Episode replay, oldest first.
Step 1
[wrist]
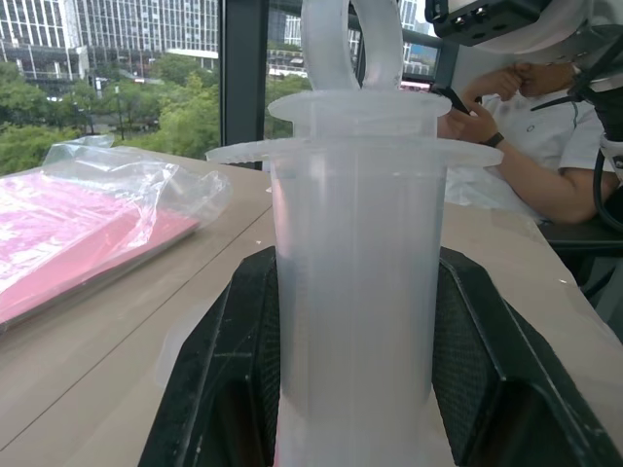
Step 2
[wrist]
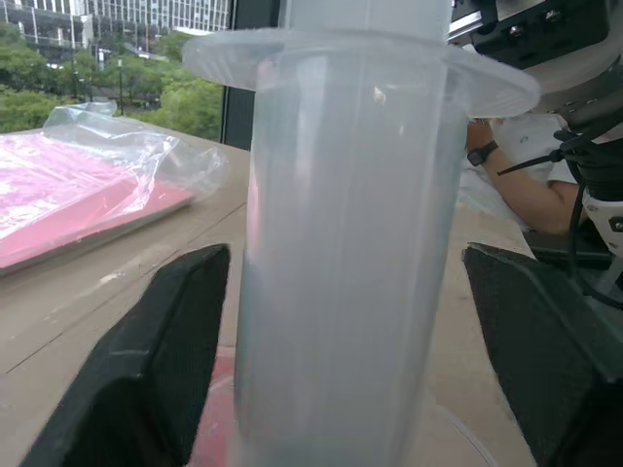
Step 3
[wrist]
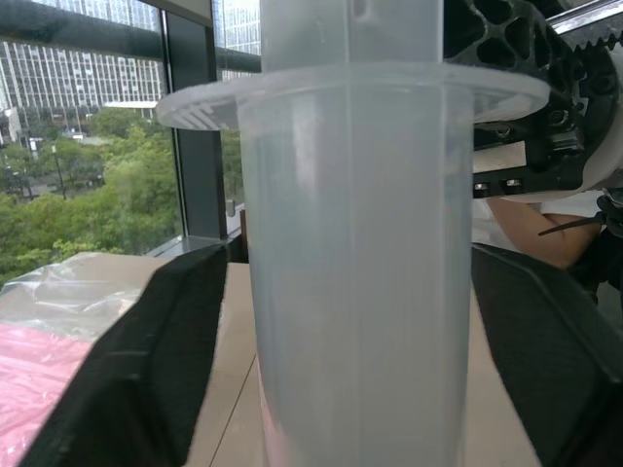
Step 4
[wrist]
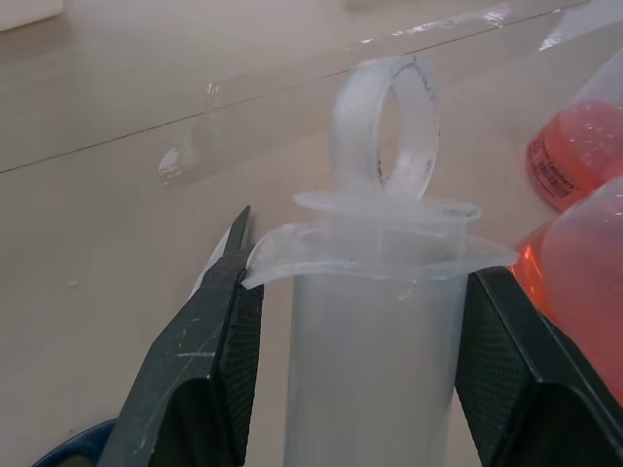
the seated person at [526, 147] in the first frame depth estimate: 868 mm.
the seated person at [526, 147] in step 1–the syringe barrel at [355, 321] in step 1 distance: 948 mm.
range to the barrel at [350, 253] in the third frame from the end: 72 mm.
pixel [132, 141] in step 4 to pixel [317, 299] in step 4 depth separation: 122 mm.
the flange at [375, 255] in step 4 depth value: 73 mm.
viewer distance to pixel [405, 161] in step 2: 70 mm.
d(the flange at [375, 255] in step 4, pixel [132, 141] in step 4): 171 mm.
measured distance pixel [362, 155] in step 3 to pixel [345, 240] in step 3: 16 mm.
